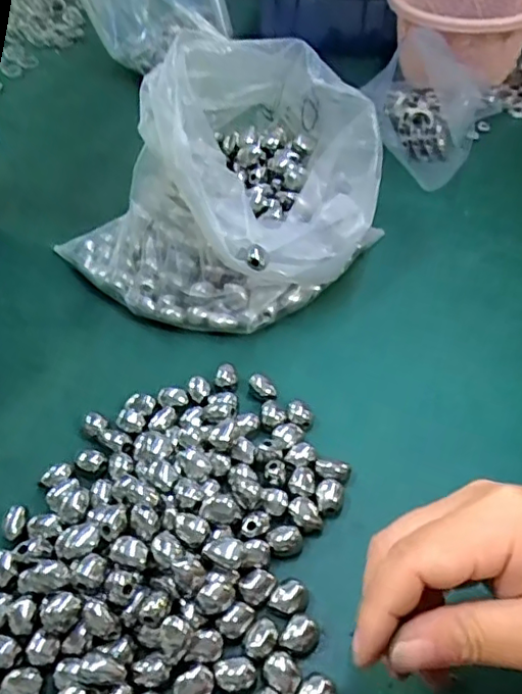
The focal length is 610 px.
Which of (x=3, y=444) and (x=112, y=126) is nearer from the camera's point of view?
(x=3, y=444)

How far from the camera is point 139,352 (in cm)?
41.4

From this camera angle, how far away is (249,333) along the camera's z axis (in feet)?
1.37

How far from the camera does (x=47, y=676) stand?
0.27 metres

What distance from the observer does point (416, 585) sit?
0.687ft

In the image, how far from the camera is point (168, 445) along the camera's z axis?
0.34 meters

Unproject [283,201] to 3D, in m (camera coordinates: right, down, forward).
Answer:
(0.017, -0.107, 0.456)

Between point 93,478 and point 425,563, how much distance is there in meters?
0.20

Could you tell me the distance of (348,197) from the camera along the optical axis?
0.42 m

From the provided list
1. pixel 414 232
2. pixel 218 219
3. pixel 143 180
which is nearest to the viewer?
pixel 218 219

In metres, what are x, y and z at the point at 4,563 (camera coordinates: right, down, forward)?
(-0.129, 0.109, 0.303)

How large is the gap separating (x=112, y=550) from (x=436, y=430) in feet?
0.66

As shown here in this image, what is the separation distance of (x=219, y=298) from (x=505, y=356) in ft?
0.65

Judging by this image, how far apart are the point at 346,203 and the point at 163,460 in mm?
214

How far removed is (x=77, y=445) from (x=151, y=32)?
0.52 meters

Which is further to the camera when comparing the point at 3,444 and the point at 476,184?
the point at 476,184

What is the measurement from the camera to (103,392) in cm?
38.7

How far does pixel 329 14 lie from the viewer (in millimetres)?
708

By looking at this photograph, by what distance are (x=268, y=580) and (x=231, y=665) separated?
44mm

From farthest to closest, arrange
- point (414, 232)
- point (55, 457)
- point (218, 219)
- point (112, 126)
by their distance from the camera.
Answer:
1. point (112, 126)
2. point (414, 232)
3. point (218, 219)
4. point (55, 457)

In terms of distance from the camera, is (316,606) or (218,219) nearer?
(316,606)

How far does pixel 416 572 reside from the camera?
209 mm

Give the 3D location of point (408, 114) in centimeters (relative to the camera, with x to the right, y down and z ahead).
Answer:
(14.1, -22.3, 59.6)
